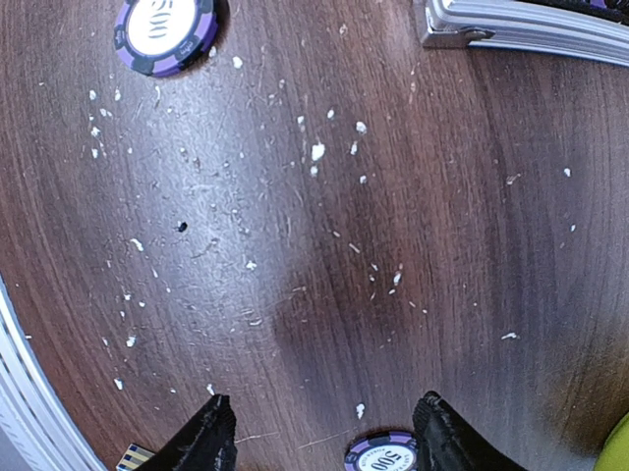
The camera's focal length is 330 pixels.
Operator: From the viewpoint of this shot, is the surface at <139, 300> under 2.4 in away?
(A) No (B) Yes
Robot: (A)
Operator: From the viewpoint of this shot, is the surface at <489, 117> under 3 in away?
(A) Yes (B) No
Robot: (B)
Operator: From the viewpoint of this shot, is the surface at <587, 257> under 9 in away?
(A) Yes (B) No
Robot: (A)
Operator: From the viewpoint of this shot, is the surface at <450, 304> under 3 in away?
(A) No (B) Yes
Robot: (A)
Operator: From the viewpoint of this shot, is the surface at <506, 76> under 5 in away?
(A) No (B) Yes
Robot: (B)
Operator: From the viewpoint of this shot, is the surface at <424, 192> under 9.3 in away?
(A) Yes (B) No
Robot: (A)
